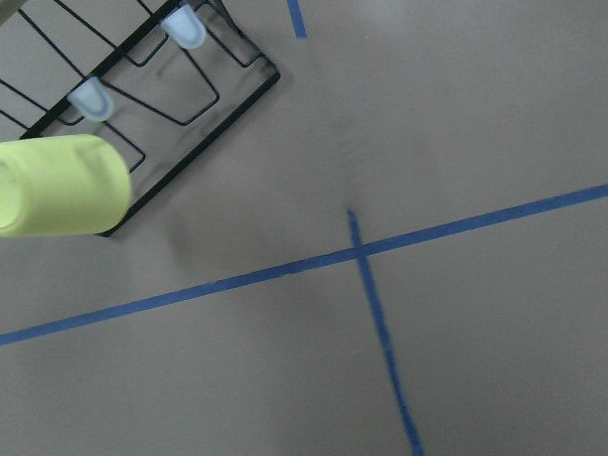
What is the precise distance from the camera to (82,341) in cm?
42.9

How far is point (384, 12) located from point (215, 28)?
0.16 meters

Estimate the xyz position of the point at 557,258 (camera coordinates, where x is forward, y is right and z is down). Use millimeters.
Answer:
(377, 204, 24)

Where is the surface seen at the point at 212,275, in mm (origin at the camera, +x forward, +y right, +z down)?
(418, -81, 42)

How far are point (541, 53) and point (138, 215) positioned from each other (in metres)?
0.38

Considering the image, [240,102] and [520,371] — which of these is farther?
[240,102]

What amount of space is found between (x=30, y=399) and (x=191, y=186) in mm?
246

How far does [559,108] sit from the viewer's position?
0.39 meters

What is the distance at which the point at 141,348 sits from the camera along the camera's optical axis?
41.9cm

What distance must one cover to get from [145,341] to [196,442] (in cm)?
9.8

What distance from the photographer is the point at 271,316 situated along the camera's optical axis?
0.41 meters

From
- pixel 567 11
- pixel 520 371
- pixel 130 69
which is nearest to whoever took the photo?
pixel 520 371

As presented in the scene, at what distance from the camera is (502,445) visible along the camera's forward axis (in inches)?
14.33

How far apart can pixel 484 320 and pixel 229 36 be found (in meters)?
0.34

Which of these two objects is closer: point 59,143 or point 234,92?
point 59,143

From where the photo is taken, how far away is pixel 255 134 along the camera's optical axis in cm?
43.1

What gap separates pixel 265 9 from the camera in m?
0.45

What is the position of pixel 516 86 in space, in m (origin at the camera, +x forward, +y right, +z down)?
(0.400, 0.182, -0.121)

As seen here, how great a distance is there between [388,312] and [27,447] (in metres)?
0.35

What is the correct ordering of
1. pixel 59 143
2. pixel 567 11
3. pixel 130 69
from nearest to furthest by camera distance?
pixel 59 143, pixel 567 11, pixel 130 69

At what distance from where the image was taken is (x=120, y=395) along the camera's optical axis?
41.6 centimetres

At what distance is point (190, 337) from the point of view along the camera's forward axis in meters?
0.41

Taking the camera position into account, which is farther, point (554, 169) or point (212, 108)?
point (212, 108)
